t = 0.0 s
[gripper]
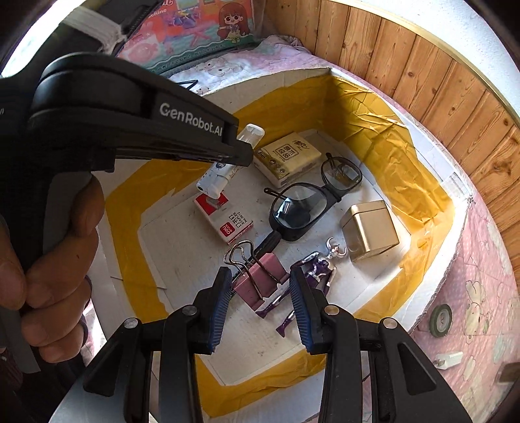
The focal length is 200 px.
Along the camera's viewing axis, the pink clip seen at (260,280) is 11.8 cm out.
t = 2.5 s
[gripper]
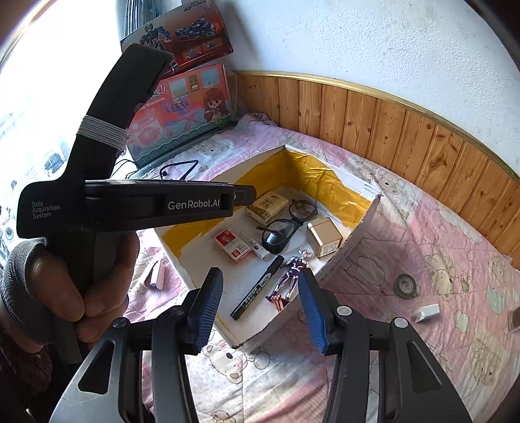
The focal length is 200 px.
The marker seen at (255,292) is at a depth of 30.3 cm.
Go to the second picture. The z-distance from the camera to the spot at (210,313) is 9.1 cm.
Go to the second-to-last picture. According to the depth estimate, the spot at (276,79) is 17.4 cm from the camera.
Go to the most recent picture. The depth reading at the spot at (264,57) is 56.2 cm.
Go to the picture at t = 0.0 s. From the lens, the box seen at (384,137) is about 18.6 cm away.
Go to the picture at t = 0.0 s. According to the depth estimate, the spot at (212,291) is 9.1 cm from the camera.
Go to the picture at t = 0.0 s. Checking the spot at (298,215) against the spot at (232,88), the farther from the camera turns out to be the spot at (298,215).
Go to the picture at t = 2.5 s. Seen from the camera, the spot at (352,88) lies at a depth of 43.6 cm.
